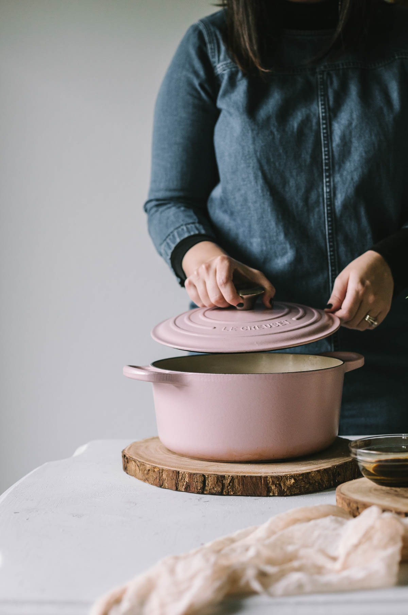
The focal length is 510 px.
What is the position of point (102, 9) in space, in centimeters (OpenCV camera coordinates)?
(-29, -86, 149)

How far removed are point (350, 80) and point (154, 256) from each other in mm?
724

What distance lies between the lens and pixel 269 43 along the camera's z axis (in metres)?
1.10

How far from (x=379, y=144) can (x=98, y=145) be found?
83 centimetres

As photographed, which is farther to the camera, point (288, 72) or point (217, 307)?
point (288, 72)

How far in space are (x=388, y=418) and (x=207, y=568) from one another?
75 cm

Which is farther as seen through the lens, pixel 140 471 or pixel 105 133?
pixel 105 133

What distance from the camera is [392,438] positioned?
651 mm

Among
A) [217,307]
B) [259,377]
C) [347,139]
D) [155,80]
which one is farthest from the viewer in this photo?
[155,80]

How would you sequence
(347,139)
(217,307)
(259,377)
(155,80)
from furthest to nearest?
1. (155,80)
2. (347,139)
3. (217,307)
4. (259,377)

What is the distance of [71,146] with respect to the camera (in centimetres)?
152

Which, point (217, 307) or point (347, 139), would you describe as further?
point (347, 139)

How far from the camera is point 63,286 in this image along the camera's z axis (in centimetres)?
154

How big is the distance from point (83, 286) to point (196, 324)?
851mm

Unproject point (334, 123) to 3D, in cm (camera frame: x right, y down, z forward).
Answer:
(27, -38, 106)

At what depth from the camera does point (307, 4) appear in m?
1.09

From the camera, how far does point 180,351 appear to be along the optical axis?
1.55 meters

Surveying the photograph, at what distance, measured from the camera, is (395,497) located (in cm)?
54

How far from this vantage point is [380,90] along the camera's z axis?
1.07 m

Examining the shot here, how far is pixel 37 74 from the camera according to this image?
4.92 ft

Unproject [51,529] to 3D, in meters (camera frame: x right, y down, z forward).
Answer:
(-0.17, 0.24, 0.56)

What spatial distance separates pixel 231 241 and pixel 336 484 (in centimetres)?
58

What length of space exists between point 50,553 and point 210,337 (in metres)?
0.33
